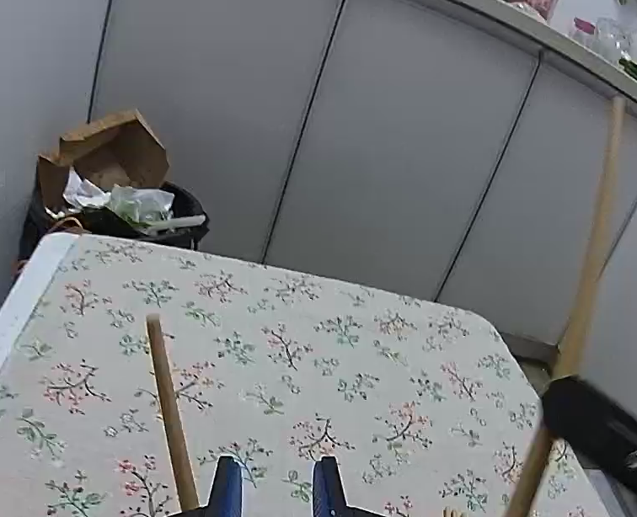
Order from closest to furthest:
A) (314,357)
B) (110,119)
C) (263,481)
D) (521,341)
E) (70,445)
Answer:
(70,445)
(263,481)
(314,357)
(110,119)
(521,341)

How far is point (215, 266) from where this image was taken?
58.7 cm

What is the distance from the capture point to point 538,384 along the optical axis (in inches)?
48.36

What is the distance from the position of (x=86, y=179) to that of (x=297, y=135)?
1.340 ft

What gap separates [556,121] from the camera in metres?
0.992

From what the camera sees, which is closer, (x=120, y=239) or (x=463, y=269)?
(x=120, y=239)

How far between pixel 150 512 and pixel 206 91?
0.773 metres

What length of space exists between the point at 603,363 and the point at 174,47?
114.1 centimetres

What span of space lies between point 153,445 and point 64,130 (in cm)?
62.9

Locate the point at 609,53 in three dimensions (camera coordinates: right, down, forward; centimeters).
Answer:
(81.7, -61.1, 122.6)

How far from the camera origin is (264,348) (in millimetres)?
487

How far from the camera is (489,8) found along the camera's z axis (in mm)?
859

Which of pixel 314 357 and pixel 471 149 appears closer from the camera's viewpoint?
pixel 314 357

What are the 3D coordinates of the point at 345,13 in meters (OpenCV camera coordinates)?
(0.053, -0.443, 0.865)

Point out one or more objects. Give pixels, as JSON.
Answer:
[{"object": "leaning chopstick", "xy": [173, 412]}]

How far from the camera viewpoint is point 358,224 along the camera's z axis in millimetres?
1058

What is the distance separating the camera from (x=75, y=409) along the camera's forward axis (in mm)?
341

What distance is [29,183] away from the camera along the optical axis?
66.9 centimetres
